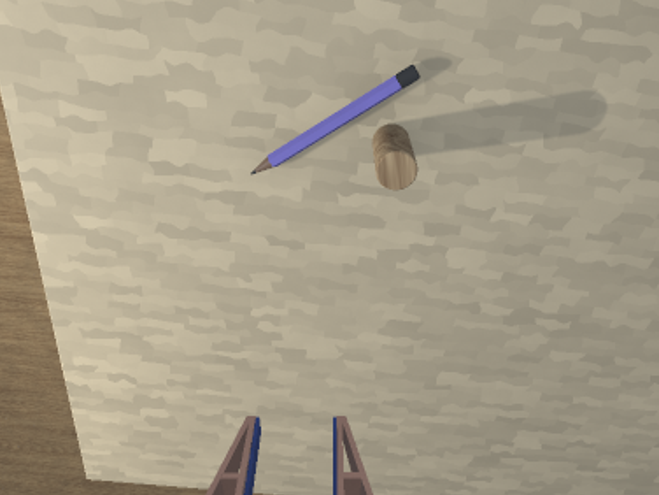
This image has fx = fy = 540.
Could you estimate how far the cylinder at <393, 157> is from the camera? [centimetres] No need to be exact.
Around 34 cm
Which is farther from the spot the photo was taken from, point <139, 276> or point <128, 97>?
Point <139, 276>
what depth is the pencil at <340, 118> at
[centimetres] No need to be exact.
Around 38 cm
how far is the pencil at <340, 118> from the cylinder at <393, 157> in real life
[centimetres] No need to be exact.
Around 6 cm
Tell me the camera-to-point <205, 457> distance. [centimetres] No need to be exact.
Around 59 cm
